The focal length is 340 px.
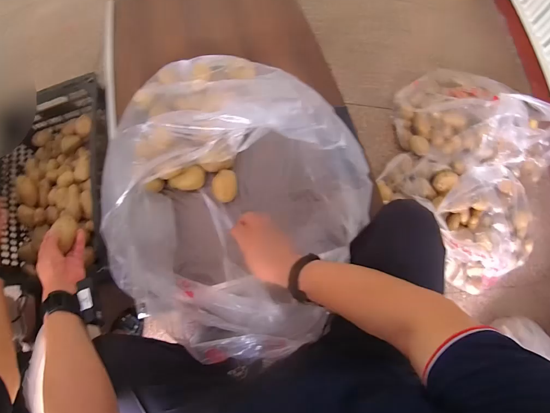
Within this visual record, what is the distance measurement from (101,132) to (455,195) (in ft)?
3.308

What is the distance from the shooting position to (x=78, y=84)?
73.9cm

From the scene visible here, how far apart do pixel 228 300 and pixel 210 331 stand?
11.8 centimetres

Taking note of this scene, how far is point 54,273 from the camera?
1.450 ft

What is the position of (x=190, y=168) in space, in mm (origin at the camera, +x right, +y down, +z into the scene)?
(-167, -74, 644)

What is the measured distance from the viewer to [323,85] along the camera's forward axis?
0.768 meters

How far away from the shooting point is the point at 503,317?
0.925 meters

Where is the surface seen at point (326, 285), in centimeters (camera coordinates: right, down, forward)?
(7.3, 11.3, 47.0)

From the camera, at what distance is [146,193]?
1.986 ft

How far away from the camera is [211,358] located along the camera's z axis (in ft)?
1.771

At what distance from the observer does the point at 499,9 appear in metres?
1.310

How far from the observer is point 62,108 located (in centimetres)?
78.7

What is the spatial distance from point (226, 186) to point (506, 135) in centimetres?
79.8

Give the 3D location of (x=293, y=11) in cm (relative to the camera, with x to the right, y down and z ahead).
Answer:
(4.6, -51.8, 78.6)

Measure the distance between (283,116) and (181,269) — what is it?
334 mm

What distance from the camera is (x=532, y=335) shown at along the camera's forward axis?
77.8 cm
